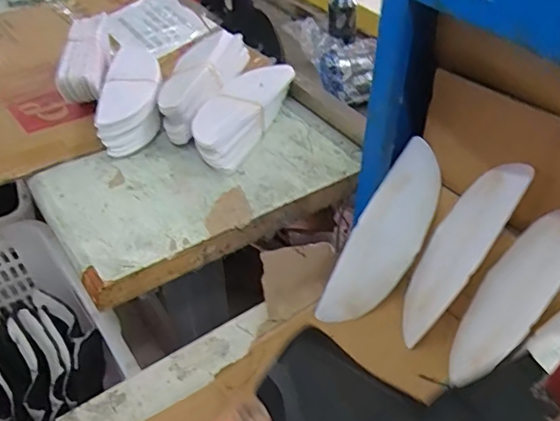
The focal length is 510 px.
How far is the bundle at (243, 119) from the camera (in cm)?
73.8
